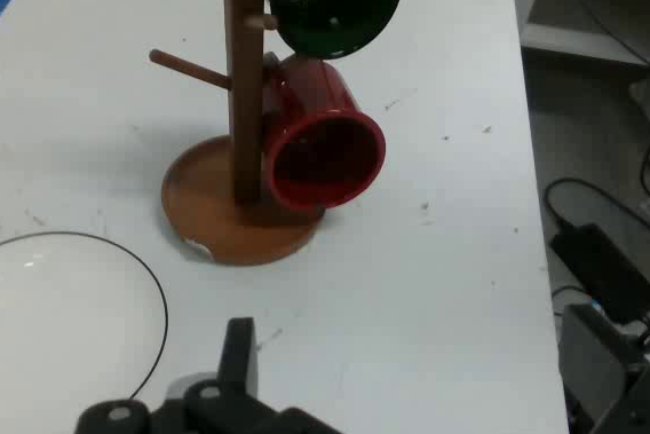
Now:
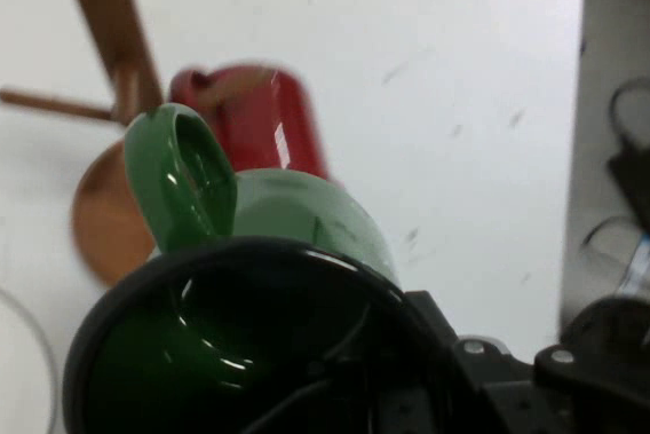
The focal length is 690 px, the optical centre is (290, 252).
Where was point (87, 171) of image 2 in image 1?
[171, 167]
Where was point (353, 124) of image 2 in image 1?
hidden
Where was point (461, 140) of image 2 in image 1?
[450, 144]
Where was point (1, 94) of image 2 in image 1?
[151, 55]
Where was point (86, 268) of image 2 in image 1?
[172, 238]
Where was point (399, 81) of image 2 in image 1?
[396, 111]
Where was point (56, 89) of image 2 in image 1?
[133, 124]
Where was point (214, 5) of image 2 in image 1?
hidden
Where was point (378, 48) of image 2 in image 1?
[376, 91]
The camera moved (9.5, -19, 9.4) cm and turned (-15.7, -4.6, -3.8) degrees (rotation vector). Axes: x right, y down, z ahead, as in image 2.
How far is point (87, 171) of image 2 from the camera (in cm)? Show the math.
Same point in image 1: (171, 167)
Lens distortion: small
With the camera's turn undone = (171, 167) rotated by (15.7, 4.6, 3.8) degrees = (234, -41)
Shift in y = -41 - 171 = -212 px
Pixels from centre = -41 - 252 = -293 px
Depth = (focal length · move down - pixels from centre · move ahead) / shift = (690 · (-19) - (-293) · 9.4) / (-212) = (-13110 - (-2754.2)) / (-212) = -10355.8 / (-212) = 48.8 cm
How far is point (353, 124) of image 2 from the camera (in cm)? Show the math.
Same point in image 1: hidden, so can't triangulate
Estimated depth ≈ 53.4 cm
